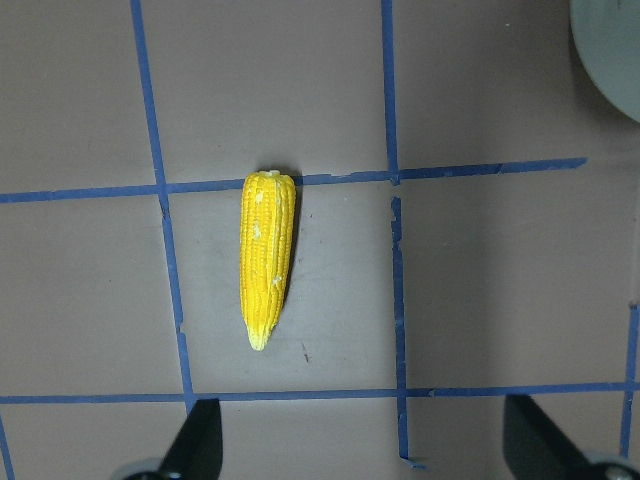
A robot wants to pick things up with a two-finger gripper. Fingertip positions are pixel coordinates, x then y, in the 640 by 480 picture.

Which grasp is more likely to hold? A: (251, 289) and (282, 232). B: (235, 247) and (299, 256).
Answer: B

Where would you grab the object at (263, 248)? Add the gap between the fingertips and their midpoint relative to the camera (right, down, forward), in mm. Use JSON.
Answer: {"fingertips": [[233, 256], [300, 265]], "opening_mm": 68, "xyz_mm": [-56, 20, 465]}

